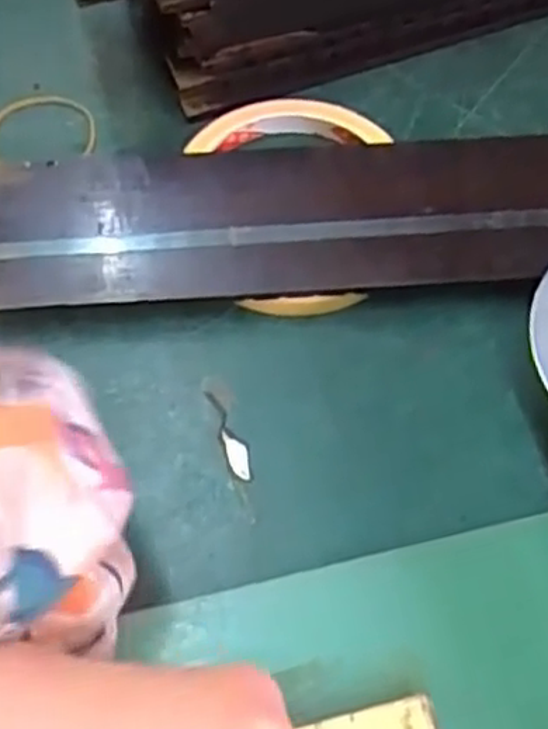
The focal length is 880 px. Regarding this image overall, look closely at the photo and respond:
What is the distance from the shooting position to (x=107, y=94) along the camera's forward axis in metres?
0.364

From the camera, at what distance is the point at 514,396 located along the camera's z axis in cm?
30.6

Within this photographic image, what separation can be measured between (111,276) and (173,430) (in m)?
0.059

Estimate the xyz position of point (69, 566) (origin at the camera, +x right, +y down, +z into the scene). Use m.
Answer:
(-0.045, 0.045, 0.199)

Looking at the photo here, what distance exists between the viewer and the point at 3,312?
30.3 cm

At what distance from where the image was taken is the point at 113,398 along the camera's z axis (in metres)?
0.303

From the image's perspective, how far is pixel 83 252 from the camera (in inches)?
12.29

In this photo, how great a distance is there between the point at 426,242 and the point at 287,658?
149 millimetres

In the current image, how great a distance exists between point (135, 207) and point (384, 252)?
0.093m

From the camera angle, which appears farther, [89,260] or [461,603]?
[89,260]

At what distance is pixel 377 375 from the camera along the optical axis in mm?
306

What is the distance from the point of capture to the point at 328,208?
1.054 ft

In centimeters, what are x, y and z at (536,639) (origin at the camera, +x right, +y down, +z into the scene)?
(7.7, 8.0, 26.2)

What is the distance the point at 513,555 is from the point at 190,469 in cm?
10.6

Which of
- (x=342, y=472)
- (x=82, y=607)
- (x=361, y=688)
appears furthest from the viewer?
(x=342, y=472)

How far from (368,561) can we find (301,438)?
0.046 meters

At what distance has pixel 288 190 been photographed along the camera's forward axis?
32.5 cm

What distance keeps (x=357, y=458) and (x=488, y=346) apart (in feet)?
0.214

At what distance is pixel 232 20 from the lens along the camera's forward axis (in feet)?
1.116

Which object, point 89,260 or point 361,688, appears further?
point 89,260

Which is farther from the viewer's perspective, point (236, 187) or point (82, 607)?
point (236, 187)

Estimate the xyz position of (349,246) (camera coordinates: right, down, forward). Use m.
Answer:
(0.027, -0.043, 0.315)

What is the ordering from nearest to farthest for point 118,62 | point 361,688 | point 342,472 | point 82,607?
point 82,607, point 361,688, point 342,472, point 118,62
